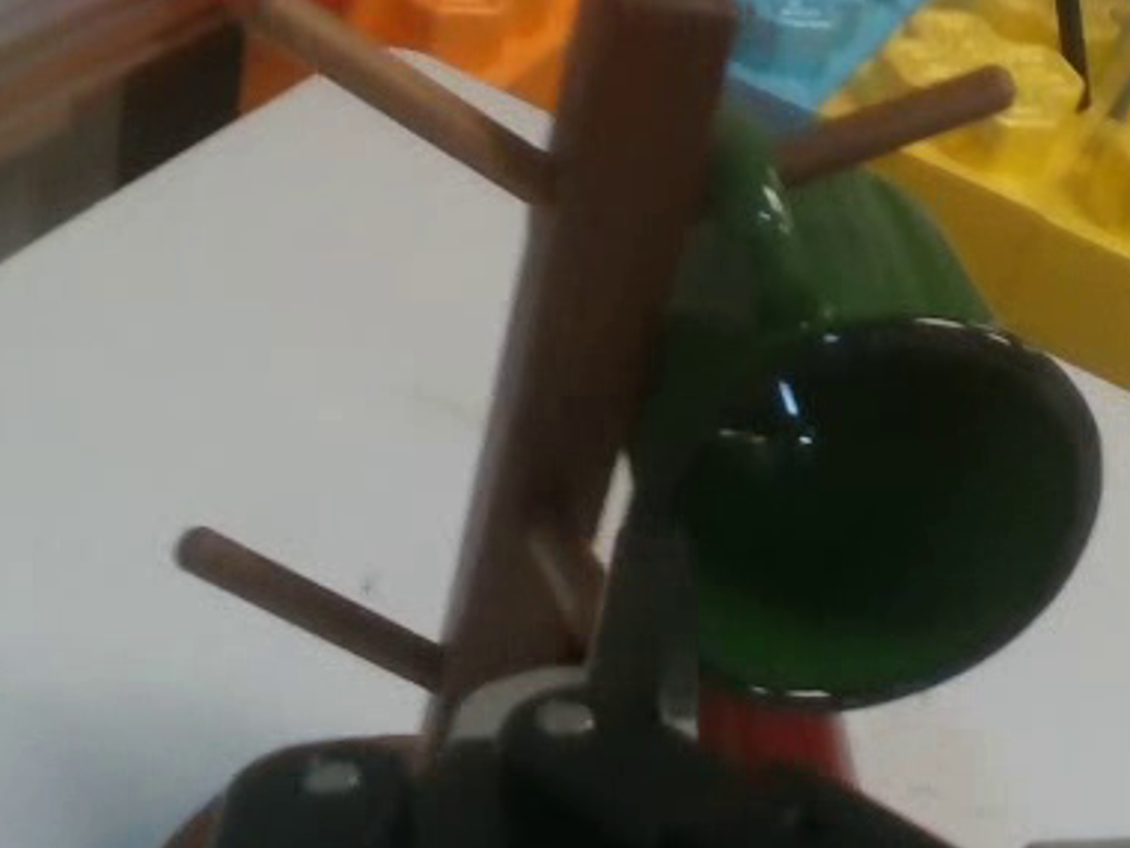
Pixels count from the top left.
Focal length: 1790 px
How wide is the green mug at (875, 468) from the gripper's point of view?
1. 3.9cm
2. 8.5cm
2
